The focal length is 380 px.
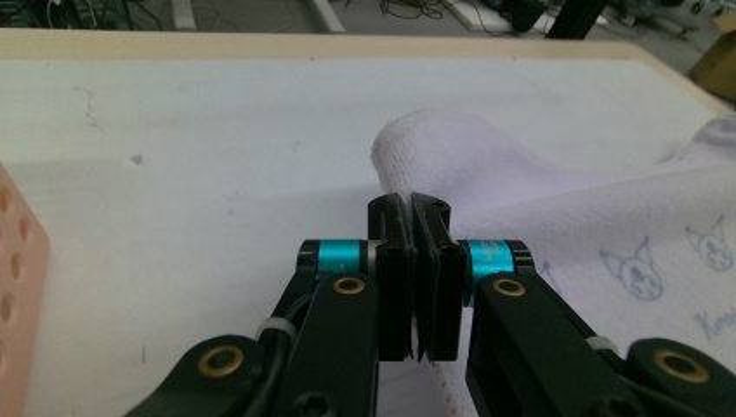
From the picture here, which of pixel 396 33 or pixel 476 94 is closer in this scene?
pixel 476 94

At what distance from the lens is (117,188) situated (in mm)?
178

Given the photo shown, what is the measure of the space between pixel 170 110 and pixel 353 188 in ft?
0.38

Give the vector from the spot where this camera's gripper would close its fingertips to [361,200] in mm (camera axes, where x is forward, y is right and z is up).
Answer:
(92, -13, 12)

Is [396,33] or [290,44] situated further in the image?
[396,33]

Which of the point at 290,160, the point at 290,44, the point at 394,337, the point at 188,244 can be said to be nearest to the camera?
the point at 394,337

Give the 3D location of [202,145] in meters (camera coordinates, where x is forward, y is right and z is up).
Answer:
(0.207, -0.091, 0.035)

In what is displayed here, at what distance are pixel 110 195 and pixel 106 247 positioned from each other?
3.0cm

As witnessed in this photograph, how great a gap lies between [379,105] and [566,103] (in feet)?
0.58

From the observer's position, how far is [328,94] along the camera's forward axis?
262mm

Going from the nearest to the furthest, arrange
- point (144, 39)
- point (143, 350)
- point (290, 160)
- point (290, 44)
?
point (143, 350)
point (290, 160)
point (144, 39)
point (290, 44)

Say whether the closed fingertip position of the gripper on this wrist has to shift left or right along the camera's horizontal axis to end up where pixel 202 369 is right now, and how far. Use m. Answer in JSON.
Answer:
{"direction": "left", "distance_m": 0.033}

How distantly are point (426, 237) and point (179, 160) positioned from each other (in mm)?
160

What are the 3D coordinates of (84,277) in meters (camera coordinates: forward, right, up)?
(0.148, -0.113, -0.027)

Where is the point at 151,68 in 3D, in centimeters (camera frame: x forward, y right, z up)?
(23.9, -13.8, 8.9)

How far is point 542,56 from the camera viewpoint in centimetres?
38.9

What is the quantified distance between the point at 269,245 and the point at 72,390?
0.09m

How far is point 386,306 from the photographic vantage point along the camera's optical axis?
0.08m

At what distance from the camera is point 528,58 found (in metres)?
0.38

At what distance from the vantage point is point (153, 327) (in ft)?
0.47

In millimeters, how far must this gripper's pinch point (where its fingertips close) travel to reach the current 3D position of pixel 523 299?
50

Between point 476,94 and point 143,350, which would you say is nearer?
point 143,350

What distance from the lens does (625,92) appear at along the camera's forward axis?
1.213 feet

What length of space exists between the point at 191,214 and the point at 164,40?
0.532 ft

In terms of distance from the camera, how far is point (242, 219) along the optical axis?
0.18m

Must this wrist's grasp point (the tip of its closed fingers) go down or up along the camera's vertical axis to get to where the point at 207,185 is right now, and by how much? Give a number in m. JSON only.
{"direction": "up", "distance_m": 0.019}

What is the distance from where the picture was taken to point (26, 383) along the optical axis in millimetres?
123
